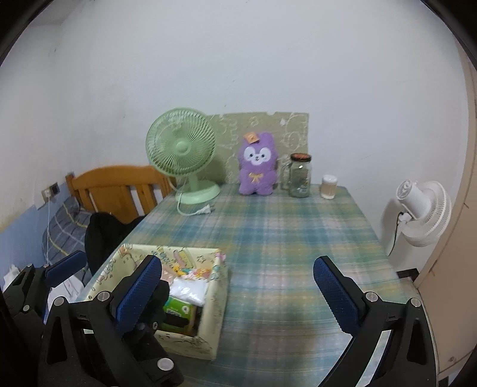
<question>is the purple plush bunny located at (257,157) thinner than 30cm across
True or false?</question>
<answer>true</answer>
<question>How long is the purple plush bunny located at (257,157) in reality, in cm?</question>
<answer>About 18.4cm.</answer>
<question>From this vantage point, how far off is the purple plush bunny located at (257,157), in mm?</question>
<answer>It's roughly 605mm from the lens.</answer>
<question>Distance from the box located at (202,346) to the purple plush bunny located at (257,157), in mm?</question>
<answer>Estimated: 558mm.</answer>
